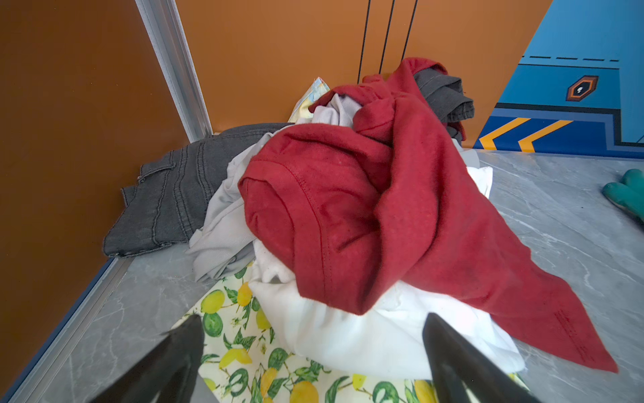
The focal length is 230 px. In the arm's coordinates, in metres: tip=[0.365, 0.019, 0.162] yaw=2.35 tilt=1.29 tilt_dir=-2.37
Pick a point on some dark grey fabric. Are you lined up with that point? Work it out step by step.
Dark grey fabric: at (441, 88)
Where the gripper would land, going straight down: (308, 389)
Error right in the picture ≈ 0.188 m
Error up in the picture ≈ 0.306 m
Picture right, in the arm's axes = (cos(yaw), sin(yaw)) = (cos(2.35), sin(2.35)) = (-0.703, 0.711)
Picture up, in the arm's axes = (-sin(yaw), cos(yaw)) = (-0.711, -0.703)
Move = error right × picture right + error up × picture up = 0.188 × (-0.703, 0.711) + 0.306 × (-0.711, -0.703) = (-0.350, -0.081) m
Target = tip + move = (0.365, 0.019) + (-0.350, -0.081) = (0.015, -0.062) m
Distance to move = √((-0.350)² + (-0.081)²) = 0.359 m
Lined up (within 0.02 m)? 0.359 ≥ 0.02, so no
